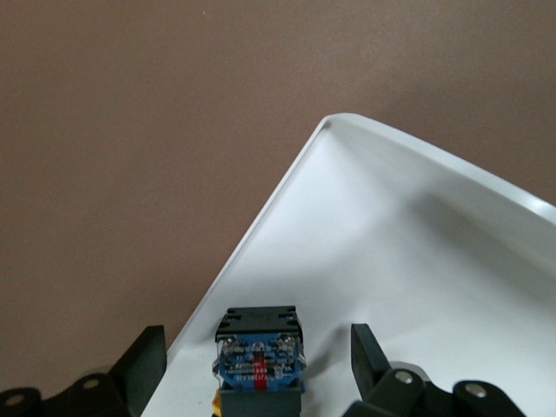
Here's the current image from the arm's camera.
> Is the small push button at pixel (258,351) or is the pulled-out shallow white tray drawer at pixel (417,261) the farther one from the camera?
Of the small push button at pixel (258,351) and the pulled-out shallow white tray drawer at pixel (417,261), the one sitting further away is the pulled-out shallow white tray drawer.
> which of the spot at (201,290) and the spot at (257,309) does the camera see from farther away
Of the pair the spot at (201,290) and the spot at (257,309), the one farther out is the spot at (201,290).
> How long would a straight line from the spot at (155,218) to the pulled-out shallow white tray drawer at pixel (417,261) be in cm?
The segment joining the spot at (155,218) and the pulled-out shallow white tray drawer at pixel (417,261) has a length of 17.5 cm.
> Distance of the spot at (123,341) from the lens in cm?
The depth of the spot at (123,341) is 25.0 cm.
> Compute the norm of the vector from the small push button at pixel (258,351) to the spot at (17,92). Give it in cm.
Measured in 3D, the distance from the small push button at pixel (258,351) to the spot at (17,92) is 24.3 cm.
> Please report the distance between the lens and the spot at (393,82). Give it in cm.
The distance between the lens and the spot at (393,82) is 22.6 cm.
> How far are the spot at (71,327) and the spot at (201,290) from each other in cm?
The distance from the spot at (71,327) to the spot at (201,290) is 10.4 cm.
